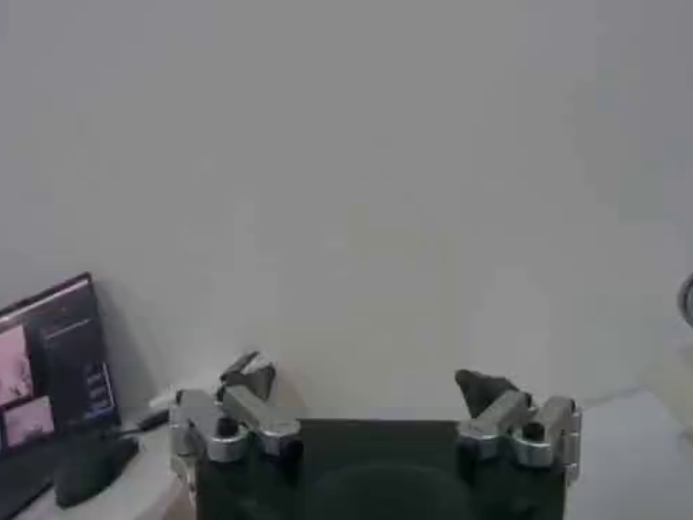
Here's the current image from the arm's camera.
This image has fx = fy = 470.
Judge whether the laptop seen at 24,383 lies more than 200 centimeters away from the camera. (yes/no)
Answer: No.
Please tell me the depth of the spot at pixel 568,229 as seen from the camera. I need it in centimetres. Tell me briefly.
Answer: Close to 60.8 centimeters.
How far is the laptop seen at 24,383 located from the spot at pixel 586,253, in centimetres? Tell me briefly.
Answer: Best guess: 91.7 centimeters.
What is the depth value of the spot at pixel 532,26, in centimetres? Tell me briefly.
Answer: Depth: 57.2 centimeters.
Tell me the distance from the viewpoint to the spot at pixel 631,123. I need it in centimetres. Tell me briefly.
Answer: 56.5 centimeters.
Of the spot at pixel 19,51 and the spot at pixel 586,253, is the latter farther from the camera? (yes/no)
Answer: No.
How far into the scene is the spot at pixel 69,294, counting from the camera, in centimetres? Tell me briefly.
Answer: About 78.2 centimeters.
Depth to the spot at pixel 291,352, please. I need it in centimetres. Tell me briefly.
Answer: Roughly 73.3 centimeters from the viewpoint.
